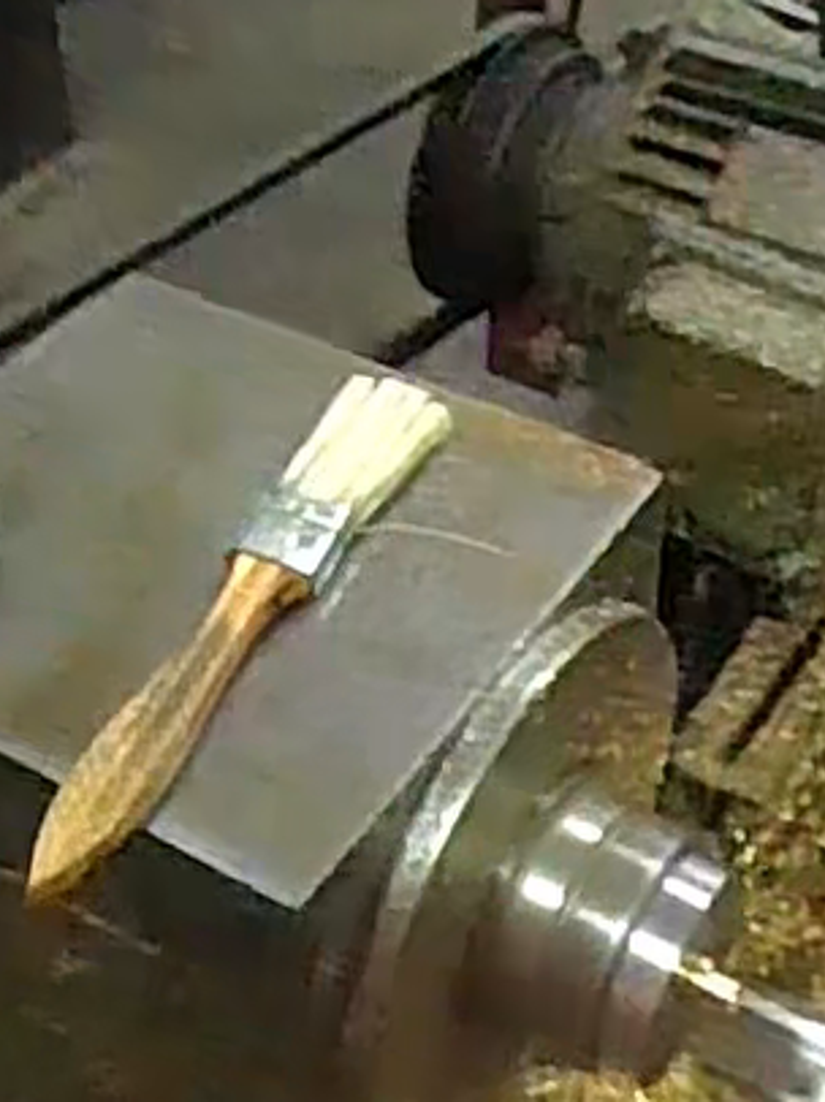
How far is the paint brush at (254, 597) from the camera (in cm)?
38.9
